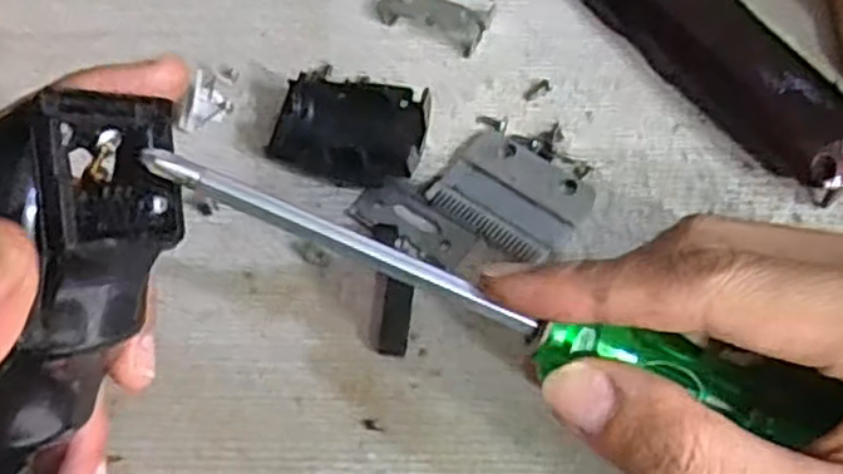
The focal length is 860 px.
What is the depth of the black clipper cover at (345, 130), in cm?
29.7
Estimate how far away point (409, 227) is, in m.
0.282
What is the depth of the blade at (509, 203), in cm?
28.5
